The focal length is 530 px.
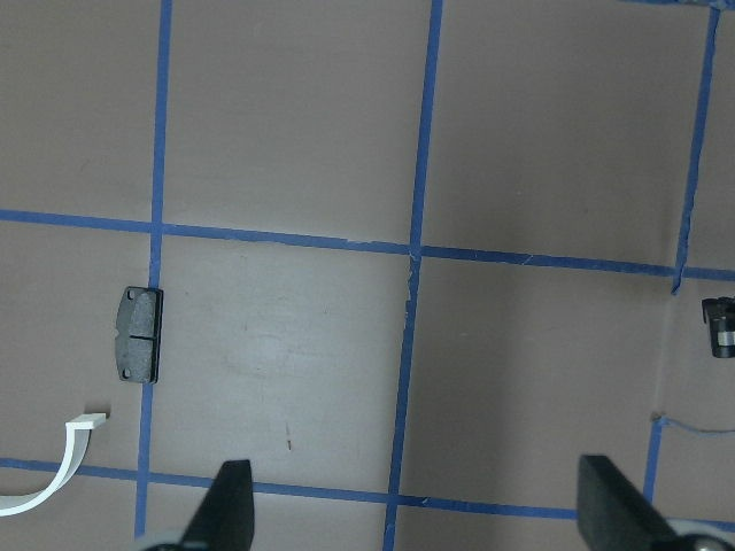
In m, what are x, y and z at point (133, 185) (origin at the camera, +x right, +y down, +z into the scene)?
(-0.216, -0.084, 0.487)

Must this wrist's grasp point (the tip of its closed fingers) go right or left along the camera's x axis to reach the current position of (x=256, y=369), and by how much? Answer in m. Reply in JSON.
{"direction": "left", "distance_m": 0.119}

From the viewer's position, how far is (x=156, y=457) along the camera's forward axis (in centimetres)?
50.7

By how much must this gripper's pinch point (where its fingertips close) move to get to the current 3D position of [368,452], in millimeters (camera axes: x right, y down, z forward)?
(-15, 108, 344)

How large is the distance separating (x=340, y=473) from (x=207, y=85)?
1.242 feet

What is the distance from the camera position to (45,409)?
1.656 feet

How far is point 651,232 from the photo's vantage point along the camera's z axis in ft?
1.587

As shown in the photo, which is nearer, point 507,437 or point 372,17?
point 372,17

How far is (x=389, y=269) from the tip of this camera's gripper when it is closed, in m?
0.336

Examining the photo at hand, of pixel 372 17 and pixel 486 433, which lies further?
pixel 486 433

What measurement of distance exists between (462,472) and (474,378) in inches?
3.60

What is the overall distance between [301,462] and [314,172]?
10.70 inches

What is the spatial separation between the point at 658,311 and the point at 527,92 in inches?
9.19

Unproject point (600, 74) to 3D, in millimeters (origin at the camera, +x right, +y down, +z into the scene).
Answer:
(204, -181, 472)

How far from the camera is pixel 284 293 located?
0.493m

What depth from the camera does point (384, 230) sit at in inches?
19.15

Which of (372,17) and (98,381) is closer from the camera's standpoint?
(372,17)

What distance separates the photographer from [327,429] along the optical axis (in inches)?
19.79

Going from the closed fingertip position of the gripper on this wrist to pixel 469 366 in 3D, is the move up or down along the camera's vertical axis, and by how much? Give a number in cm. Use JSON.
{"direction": "down", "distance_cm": 2.6}

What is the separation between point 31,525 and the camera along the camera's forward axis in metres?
0.515

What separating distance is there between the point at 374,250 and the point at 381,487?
225 millimetres

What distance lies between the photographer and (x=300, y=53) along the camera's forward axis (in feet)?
1.556

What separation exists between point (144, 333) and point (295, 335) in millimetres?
138

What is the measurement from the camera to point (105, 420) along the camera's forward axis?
0.502 m

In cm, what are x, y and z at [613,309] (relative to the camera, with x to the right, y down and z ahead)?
(22.4, 2.9, 49.0)
